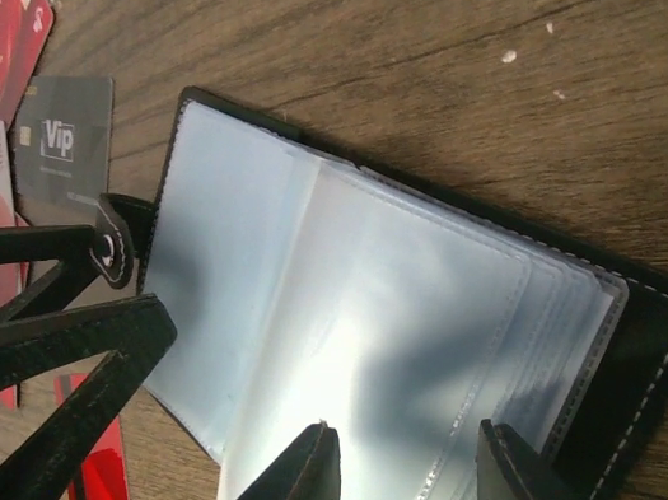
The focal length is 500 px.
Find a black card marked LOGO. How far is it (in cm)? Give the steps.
Pixel: (55, 132)
Edge pixels: (56, 157), (58, 121)
Apparent size = √((58 - 56)² + (157 - 121)²) = 36 px
True size ≈ 1.6 cm
Distance = focal length × true size / apparent size = 500 × 1.6 / 36 = 22.2 cm
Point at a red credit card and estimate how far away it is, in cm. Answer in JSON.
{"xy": [24, 15], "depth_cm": 22.2}
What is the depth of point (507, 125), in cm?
10.2
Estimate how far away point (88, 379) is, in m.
0.129
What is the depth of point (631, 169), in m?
0.089
